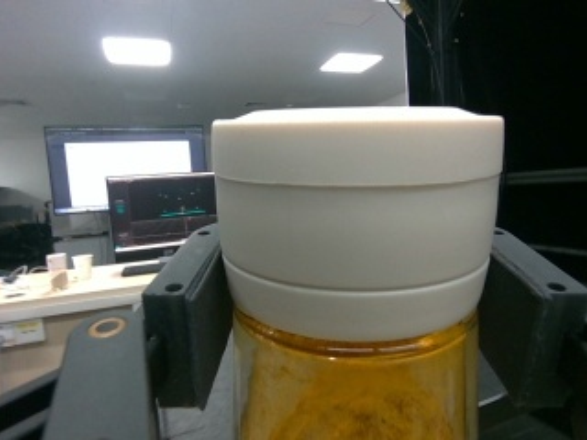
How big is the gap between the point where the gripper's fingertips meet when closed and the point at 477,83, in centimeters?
126.8

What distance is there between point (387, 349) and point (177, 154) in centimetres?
414.2

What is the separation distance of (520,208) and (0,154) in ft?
17.44

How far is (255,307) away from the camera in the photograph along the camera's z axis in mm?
74

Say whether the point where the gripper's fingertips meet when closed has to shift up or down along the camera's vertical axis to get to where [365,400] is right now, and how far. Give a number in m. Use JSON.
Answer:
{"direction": "down", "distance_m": 0.025}

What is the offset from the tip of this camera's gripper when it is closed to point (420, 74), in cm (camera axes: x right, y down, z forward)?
(38.9, -47.0, 112.7)

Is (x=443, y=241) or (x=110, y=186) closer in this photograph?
(x=443, y=241)

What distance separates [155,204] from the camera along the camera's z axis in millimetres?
2081

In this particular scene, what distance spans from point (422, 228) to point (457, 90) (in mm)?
1308

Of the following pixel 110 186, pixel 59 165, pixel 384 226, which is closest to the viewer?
pixel 384 226

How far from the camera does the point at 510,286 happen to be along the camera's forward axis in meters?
0.08

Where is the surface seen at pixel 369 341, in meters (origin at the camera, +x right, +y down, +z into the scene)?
(0.013, 0.021, 0.067)

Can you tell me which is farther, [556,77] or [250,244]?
[556,77]

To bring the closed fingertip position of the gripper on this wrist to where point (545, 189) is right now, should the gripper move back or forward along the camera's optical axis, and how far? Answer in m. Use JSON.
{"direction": "forward", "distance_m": 0.932}

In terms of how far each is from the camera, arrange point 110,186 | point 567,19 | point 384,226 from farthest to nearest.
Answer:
point 110,186 > point 567,19 > point 384,226

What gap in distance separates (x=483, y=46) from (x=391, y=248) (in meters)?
1.33

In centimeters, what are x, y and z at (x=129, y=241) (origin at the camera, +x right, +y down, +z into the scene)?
(-81.7, 10.6, 203.6)

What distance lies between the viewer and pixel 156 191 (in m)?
2.08

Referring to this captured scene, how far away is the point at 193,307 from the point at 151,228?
2.12m

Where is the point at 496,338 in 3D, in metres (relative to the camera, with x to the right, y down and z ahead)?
(0.042, 0.025, 0.081)

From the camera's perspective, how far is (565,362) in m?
0.07

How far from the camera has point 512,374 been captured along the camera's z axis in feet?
0.24

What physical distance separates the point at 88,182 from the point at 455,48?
3559mm

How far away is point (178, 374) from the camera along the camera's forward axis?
0.07m

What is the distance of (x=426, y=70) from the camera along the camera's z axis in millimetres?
1221

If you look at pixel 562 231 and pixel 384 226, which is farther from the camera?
pixel 562 231

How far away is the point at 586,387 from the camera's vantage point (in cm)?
6.3
